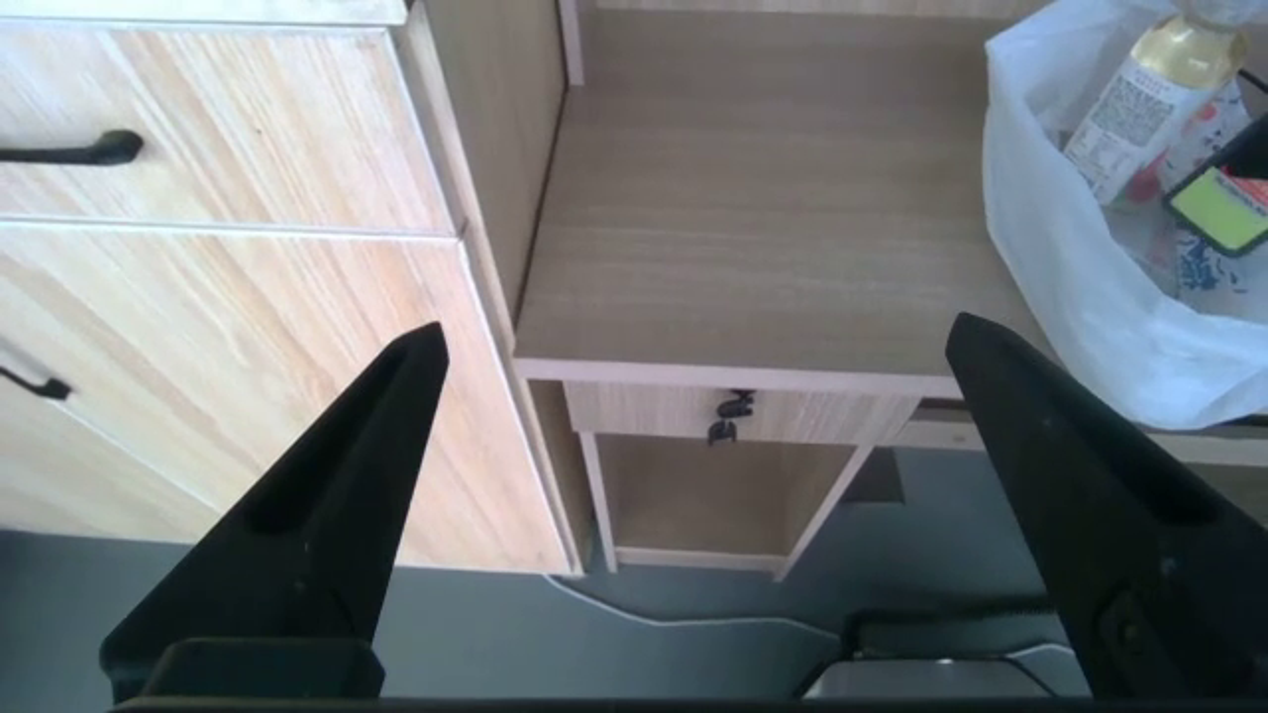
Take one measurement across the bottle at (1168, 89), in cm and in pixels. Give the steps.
True span: about 5.9 cm
Opposite edges: (1132, 54), (1193, 113)
Apparent span = sqrt((1193 - 1132)^2 + (113 - 54)^2) = 85 px
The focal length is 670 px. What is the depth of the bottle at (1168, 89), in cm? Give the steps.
Distance = focal length * true span / apparent span = 670 * 5.9 / 85 = 46.5 cm
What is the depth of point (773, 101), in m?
0.636
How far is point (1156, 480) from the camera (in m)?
0.086
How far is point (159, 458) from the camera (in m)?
0.730
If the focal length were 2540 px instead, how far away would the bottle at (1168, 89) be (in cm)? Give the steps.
Distance = focal length * true span / apparent span = 2540 * 5.9 / 85 = 176.3 cm
